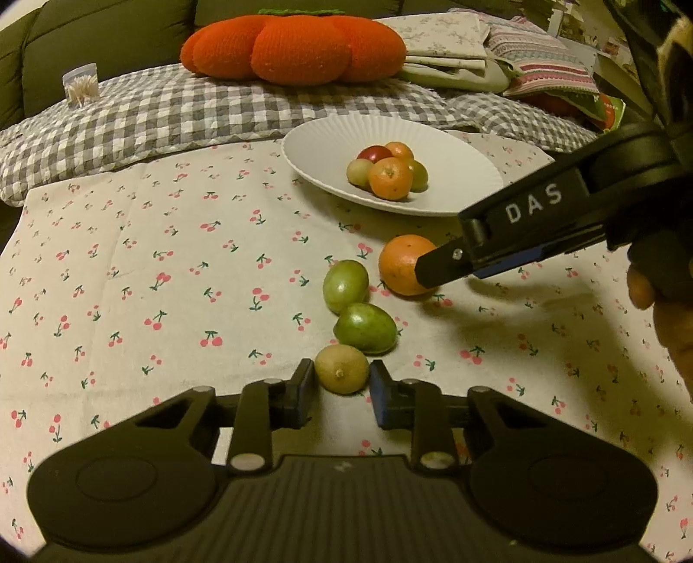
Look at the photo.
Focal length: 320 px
- Work out how far the surface at (495,328) is from the camera's viewpoint.
1: 0.39 meters
2: 0.20 meters
- 2: 0.20 meters
- what depth is the surface at (418,285) at
1: 0.20 meters
2: 0.11 meters
- 1: 0.20 meters
- What distance is there between the surface at (339,446) and the surface at (261,137)?
1: 0.59 meters
2: 0.34 meters
- 2: 0.34 meters
- Tell me which of the surface at (297,407) and the surface at (261,137) sits nearer to the lens.
1: the surface at (297,407)
2: the surface at (261,137)
- 1: the surface at (297,407)
- Depth reading at the surface at (66,304)?
1: 0.18 meters
2: 0.30 meters
- 1: 0.18 meters
- How far off is the surface at (210,237) from whoever took this picture?
1: 1.81 meters
2: 0.92 meters
3: 0.46 meters
4: 0.24 meters
- 4: 0.24 meters
- How much distance separates the camera from the surface at (339,446)?
1: 0.14 meters
2: 0.10 meters
- 1: 0.14 meters
- Find the distance between the surface at (210,237) and the surface at (495,328).
1: 0.37 meters
2: 0.62 meters
3: 1.03 meters
4: 0.22 meters
- 4: 0.22 meters
